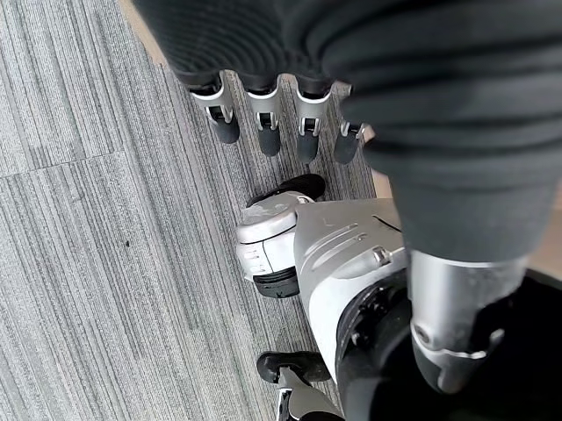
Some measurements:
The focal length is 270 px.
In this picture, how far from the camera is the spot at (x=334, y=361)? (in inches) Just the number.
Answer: 6.1
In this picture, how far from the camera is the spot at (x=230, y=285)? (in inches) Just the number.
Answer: 24.3
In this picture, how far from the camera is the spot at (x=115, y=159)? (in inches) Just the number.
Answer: 22.3
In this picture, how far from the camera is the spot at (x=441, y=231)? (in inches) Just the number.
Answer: 2.4
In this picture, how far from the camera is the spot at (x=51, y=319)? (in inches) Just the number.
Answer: 22.4
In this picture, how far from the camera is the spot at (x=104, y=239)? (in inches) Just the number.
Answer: 22.6
